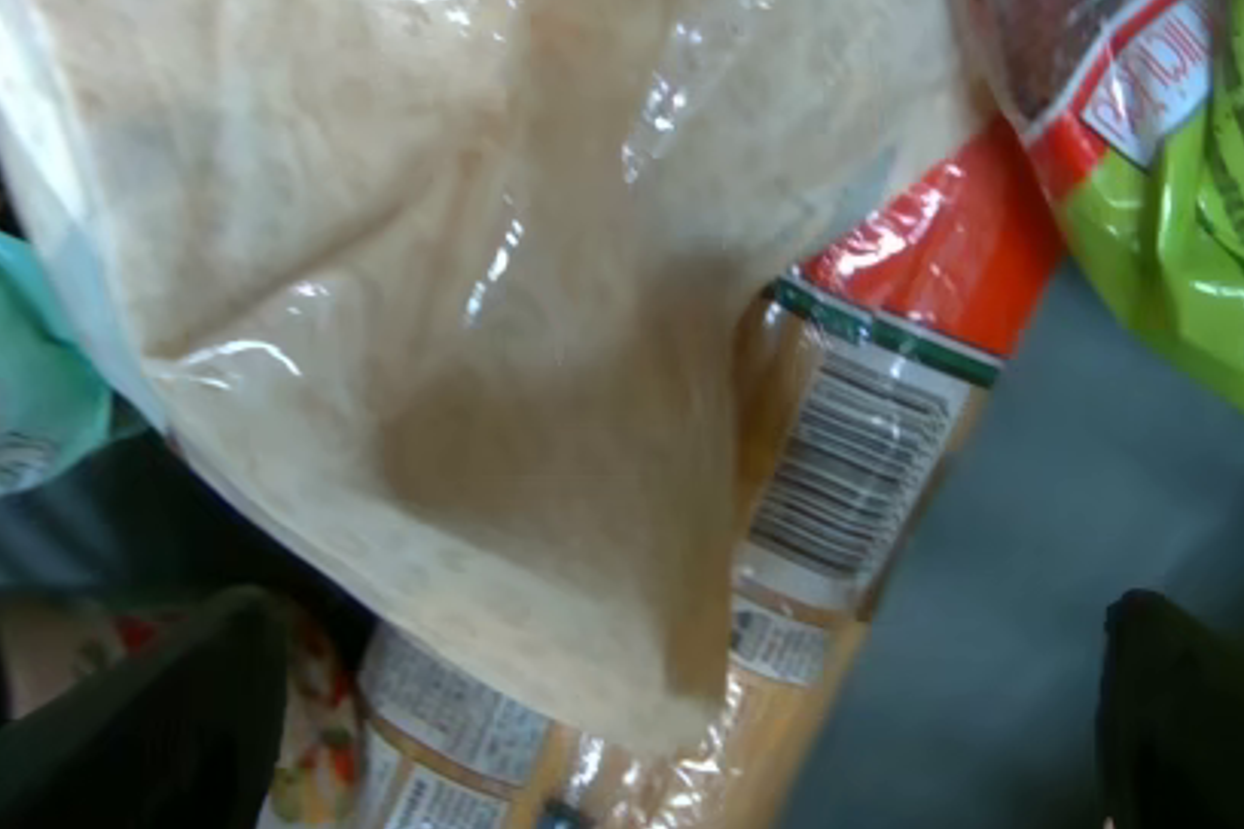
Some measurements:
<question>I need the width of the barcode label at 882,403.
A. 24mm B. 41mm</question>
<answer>A</answer>
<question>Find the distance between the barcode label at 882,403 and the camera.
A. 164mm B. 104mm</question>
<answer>A</answer>
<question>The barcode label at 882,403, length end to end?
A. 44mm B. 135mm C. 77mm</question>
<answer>A</answer>
